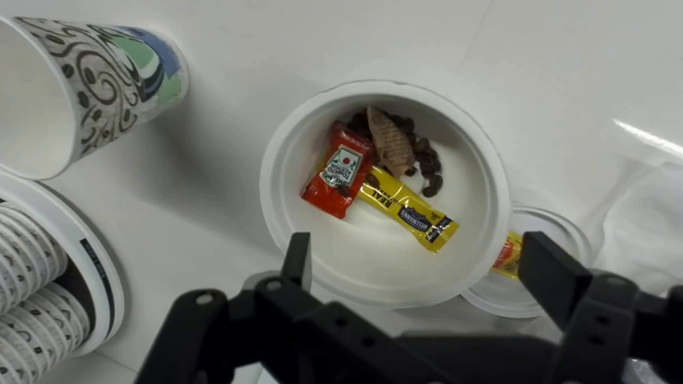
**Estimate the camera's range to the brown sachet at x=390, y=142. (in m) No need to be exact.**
Roughly 0.24 m.

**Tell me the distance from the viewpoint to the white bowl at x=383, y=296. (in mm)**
Roughly 255 mm.

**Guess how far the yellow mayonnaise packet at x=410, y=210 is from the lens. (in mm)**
Roughly 258 mm.

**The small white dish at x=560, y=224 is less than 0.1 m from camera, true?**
No.

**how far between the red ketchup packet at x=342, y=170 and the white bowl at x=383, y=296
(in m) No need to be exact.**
Roughly 0.09 m.

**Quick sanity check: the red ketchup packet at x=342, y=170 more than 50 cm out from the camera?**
No.

